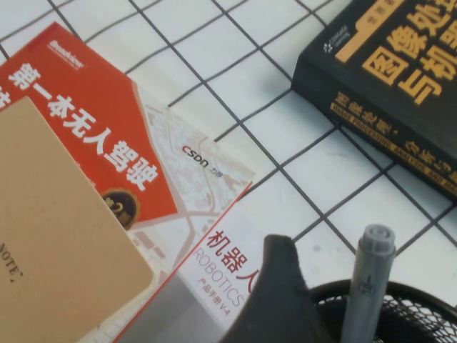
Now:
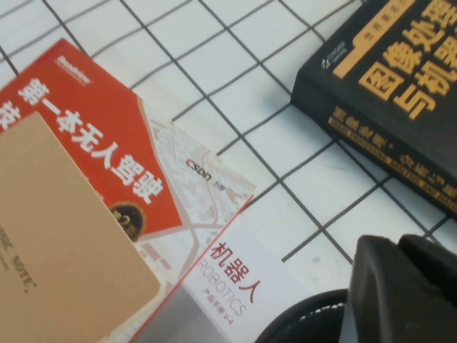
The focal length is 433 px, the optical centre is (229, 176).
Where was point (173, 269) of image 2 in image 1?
[168, 258]
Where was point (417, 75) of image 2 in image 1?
[422, 59]
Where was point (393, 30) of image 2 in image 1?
[397, 14]
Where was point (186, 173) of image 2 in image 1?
[181, 159]
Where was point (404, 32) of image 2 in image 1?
[408, 16]
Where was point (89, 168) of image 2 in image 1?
[81, 155]
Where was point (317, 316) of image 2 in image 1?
[320, 308]
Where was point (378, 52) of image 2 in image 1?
[382, 36]
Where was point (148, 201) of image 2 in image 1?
[142, 188]
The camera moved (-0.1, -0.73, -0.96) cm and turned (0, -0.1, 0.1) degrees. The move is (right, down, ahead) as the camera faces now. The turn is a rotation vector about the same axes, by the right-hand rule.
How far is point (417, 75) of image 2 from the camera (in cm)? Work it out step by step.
In image 1: (422, 59)
Lens distortion: small
With the camera's turn undone = (422, 59) rotated by (0, 0.1, -0.1) degrees = (423, 59)
Disparity in y = 59 − 75 = -16 px
Pixels from centre = 59 − 176 = -117 px
Depth = (focal length × move down − pixels from centre × move ahead) / disparity = (433 × (-0.73) − (-117) × (-0.96)) / (-16) = (-316.09 − 112.32) / (-16) = -428.41 / (-16) = 26.8 cm
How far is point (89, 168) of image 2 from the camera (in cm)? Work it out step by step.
In image 1: (81, 155)
Lens distortion: small
With the camera's turn undone = (81, 155) rotated by (0, 0.1, -0.1) degrees = (82, 155)
Disparity in y = 155 − 168 = -13 px
Pixels from centre = 155 − 176 = -21 px
Depth = (focal length × move down − pixels from centre × move ahead) / disparity = (433 × (-0.73) − (-21) × (-0.96)) / (-13) = (-316.09 − 20.16) / (-13) = -336.25 / (-13) = 25.9 cm
